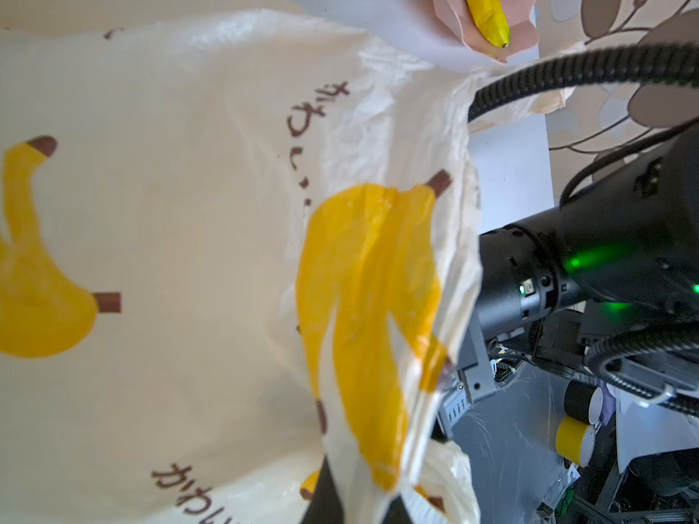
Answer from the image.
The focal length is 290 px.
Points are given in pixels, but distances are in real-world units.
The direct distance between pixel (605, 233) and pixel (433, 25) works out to 0.39 m.
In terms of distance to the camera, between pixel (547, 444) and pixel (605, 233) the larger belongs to pixel (547, 444).
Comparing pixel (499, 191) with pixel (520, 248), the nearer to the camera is pixel (520, 248).
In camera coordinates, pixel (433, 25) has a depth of 0.39 m.
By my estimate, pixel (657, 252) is 0.10 m from the camera.
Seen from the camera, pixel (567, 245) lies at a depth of 0.14 m.
